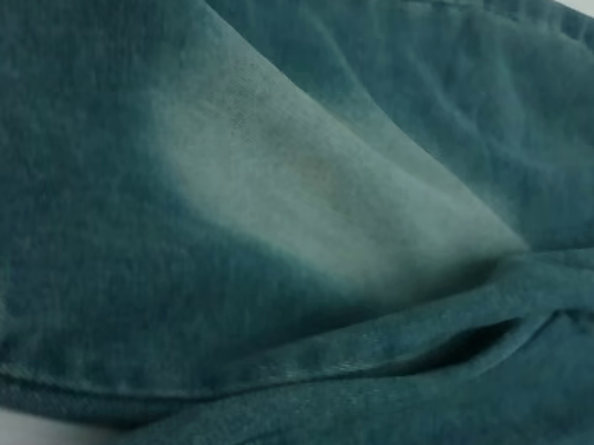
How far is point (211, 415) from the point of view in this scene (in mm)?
235

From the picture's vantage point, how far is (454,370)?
0.944ft

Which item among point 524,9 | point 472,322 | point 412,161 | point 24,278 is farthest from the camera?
point 524,9

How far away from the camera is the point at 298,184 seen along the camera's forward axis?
0.324 metres

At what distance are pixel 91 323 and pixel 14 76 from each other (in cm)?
7.4

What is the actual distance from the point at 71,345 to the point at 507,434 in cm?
15.1

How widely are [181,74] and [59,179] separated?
2.60 inches

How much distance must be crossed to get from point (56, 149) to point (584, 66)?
0.945 ft

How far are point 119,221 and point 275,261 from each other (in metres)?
0.051

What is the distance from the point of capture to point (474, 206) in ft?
1.243

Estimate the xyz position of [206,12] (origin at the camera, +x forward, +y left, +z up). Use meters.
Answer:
(0.326, 0.029, 0.066)

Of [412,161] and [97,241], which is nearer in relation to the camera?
[97,241]

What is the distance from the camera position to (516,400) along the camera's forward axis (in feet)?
1.094

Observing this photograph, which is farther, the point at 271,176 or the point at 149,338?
the point at 271,176

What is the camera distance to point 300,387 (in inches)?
10.00

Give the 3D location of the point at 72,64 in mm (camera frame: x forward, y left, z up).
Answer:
(286, 63, 44)

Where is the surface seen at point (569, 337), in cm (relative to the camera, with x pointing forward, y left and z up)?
(34.6, -9.1, -3.9)

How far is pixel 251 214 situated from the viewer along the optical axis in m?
0.303

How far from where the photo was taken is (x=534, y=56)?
457 mm

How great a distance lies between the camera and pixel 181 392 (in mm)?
254

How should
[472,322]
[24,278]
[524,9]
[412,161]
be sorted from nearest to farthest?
[24,278] → [472,322] → [412,161] → [524,9]

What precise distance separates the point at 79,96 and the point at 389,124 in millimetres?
130
